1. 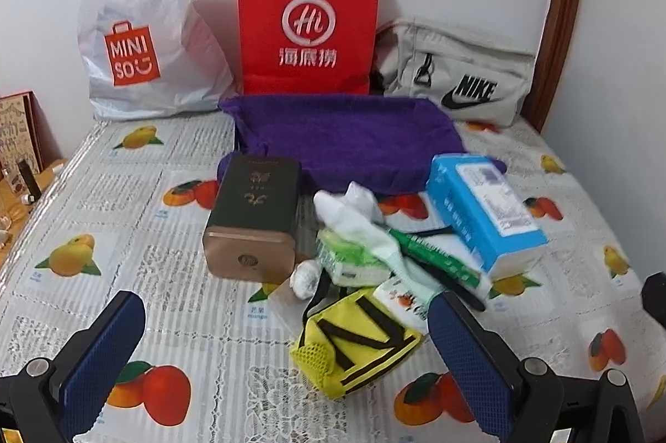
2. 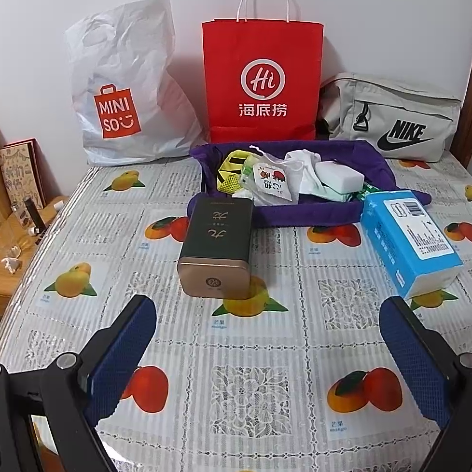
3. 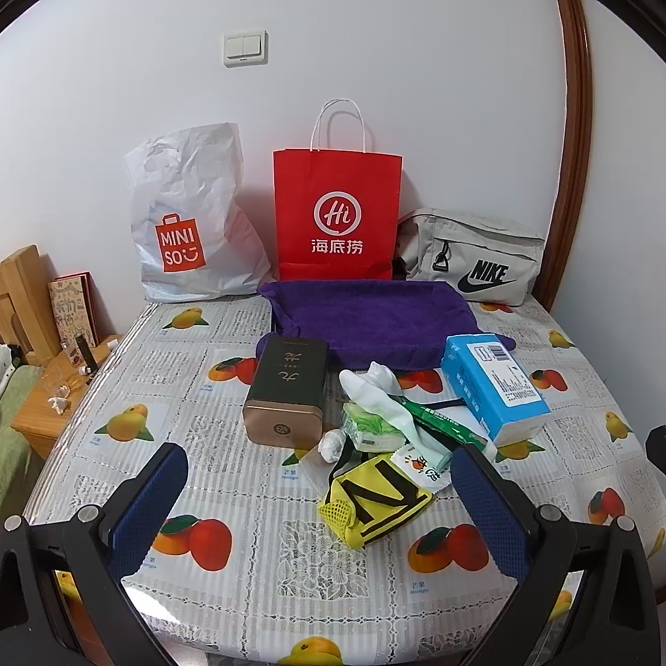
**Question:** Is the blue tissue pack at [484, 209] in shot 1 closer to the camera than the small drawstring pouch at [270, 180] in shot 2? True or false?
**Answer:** true

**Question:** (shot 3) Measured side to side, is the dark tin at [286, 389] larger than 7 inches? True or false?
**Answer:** false

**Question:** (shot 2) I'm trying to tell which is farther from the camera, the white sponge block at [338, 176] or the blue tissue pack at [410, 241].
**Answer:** white sponge block

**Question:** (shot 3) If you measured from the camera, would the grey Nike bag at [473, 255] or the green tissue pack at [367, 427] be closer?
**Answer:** green tissue pack

